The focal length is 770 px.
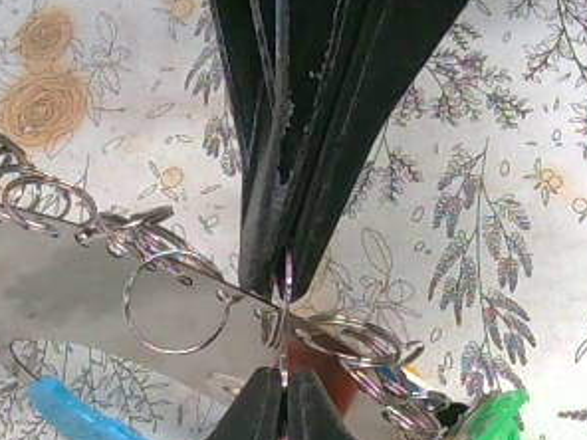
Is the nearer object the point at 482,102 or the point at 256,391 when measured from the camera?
the point at 256,391

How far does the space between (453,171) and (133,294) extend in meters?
0.155

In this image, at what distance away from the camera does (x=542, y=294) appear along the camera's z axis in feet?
0.861

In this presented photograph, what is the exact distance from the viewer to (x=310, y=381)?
13.3cm

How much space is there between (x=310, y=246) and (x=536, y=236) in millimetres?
147

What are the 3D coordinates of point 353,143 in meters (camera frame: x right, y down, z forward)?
(0.011, -0.013, 0.140)

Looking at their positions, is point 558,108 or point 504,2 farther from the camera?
point 504,2

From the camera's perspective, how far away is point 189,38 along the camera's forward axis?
1.143 ft

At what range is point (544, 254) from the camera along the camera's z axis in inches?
10.58

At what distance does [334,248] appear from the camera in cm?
28.6

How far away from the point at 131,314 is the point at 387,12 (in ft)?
0.304

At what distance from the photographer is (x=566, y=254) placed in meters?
0.267

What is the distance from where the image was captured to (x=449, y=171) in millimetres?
291

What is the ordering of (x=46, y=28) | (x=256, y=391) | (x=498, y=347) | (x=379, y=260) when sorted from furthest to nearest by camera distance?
(x=46, y=28)
(x=379, y=260)
(x=498, y=347)
(x=256, y=391)

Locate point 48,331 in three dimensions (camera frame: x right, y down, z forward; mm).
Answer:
(-66, 30, 206)

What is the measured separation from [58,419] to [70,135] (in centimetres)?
13.2

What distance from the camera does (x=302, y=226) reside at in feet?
0.487

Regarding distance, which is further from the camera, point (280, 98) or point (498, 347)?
point (498, 347)

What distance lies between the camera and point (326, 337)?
15.6 cm

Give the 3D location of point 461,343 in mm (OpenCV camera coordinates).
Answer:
(57, 42, 260)

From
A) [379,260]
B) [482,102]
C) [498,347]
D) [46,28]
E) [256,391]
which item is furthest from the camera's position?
[46,28]

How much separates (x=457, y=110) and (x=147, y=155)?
0.126 metres
